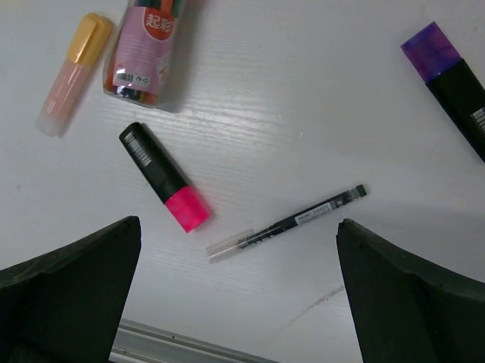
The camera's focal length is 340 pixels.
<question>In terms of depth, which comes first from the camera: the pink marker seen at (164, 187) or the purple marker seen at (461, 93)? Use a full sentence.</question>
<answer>When the pink marker seen at (164, 187) and the purple marker seen at (461, 93) are compared by distance to the camera, the closer is the purple marker.</answer>
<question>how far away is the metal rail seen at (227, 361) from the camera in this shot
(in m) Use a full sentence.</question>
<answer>The metal rail seen at (227, 361) has a depth from the camera of 0.308 meters.</answer>
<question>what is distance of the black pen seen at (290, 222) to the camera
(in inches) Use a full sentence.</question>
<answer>The distance between the lens and the black pen seen at (290, 222) is 10.8 inches.</answer>
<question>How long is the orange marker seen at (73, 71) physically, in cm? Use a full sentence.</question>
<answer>At full length, the orange marker seen at (73, 71) measures close to 11.8 centimeters.</answer>
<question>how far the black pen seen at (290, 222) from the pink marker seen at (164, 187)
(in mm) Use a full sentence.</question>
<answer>The 3D distance between the black pen seen at (290, 222) and the pink marker seen at (164, 187) comes to 109 millimeters.</answer>
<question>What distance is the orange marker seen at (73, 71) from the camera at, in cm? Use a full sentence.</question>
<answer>The camera is separated from the orange marker seen at (73, 71) by 29.9 centimeters.</answer>
